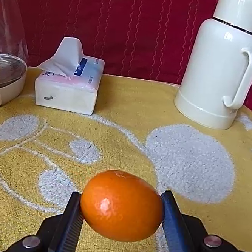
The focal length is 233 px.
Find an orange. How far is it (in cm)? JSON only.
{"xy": [122, 205], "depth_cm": 10.1}
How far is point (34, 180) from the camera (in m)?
0.224
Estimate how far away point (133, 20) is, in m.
0.698
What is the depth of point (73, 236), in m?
0.094
